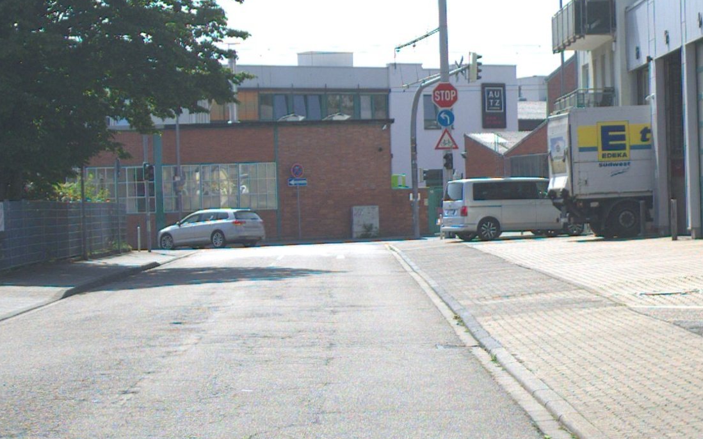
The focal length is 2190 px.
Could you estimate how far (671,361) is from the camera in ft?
59.8

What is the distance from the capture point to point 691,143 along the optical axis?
195 feet

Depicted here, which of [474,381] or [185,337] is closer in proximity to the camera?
[474,381]

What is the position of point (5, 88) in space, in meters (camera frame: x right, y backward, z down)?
(-8.12, -51.73, -3.05)

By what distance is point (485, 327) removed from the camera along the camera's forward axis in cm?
2527

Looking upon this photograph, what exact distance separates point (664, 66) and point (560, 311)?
3919cm

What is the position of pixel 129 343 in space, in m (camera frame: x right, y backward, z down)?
(-2.37, -23.44, 1.32)

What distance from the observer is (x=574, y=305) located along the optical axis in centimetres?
2724

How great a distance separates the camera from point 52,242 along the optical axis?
50455mm

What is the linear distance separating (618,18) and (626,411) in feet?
168

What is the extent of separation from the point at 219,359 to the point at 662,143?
133ft

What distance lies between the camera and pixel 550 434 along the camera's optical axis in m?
14.2

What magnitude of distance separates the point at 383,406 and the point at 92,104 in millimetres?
37086

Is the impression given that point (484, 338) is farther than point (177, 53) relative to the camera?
No

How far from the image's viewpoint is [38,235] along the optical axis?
159 feet

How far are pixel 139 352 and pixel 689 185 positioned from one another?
38.3m

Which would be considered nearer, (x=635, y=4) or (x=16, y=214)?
(x=16, y=214)

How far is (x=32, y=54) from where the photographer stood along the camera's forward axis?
5017cm

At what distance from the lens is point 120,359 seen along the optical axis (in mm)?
21485

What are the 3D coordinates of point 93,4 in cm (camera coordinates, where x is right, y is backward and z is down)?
(-582, -4969, -483)

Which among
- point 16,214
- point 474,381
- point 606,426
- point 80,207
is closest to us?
point 606,426

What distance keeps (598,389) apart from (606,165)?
43884mm

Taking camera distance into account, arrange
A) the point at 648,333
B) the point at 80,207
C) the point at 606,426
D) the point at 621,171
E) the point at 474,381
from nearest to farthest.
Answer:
the point at 606,426, the point at 474,381, the point at 648,333, the point at 80,207, the point at 621,171
